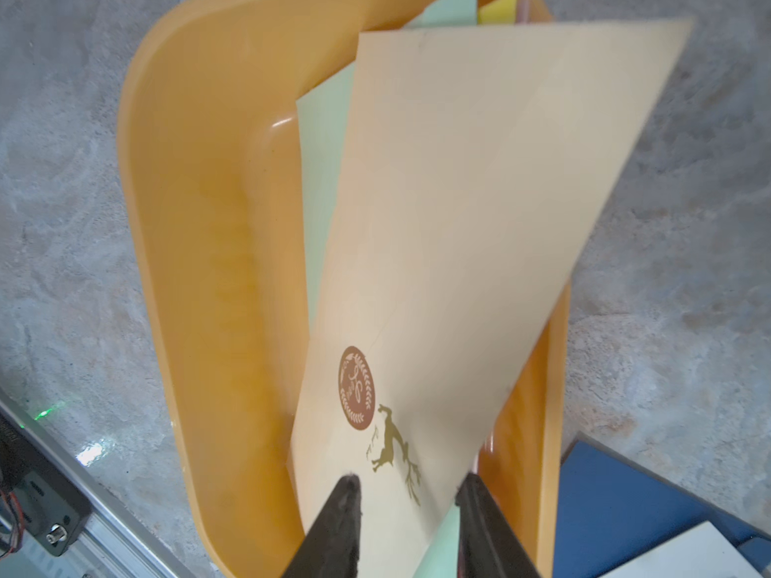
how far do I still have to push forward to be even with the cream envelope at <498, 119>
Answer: Approximately 2.5 centimetres.
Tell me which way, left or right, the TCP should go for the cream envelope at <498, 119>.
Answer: Going by the photo, right.
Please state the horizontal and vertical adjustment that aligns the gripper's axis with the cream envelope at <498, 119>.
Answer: Go 2.1 centimetres to the right and 8.8 centimetres up.
